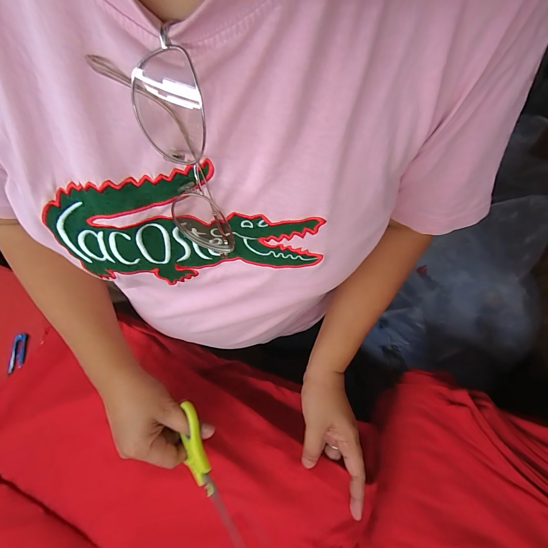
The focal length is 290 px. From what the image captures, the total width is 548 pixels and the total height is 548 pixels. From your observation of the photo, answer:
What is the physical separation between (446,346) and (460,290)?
147mm

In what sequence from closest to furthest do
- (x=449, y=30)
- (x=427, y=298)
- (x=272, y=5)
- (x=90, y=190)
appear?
(x=272, y=5), (x=449, y=30), (x=90, y=190), (x=427, y=298)

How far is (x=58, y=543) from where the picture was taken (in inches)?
15.39

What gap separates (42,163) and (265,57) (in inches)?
6.06

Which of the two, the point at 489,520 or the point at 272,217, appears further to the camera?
the point at 489,520

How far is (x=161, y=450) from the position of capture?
0.341 metres

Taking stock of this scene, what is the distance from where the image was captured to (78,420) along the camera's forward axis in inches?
18.53

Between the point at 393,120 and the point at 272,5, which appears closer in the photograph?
the point at 272,5

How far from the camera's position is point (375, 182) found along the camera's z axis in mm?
214

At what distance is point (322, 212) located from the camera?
0.687 feet

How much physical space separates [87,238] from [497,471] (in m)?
0.546

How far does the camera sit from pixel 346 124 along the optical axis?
0.175 meters

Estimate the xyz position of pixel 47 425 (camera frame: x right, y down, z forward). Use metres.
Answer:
(-0.352, 0.236, 0.457)

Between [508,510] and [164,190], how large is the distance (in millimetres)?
543

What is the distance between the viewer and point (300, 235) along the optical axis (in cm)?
21.9

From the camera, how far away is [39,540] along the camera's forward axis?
1.276 ft

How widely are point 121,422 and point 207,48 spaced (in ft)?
1.208

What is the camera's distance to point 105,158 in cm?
17.9

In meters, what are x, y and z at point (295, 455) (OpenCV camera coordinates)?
(0.028, 0.238, 0.384)

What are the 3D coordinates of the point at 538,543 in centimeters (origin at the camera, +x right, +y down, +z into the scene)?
(31.8, 32.4, 35.3)

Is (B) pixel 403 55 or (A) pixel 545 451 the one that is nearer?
(B) pixel 403 55

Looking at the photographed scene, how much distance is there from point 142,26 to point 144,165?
7.0cm

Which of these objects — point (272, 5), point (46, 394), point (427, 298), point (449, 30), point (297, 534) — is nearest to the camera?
point (272, 5)
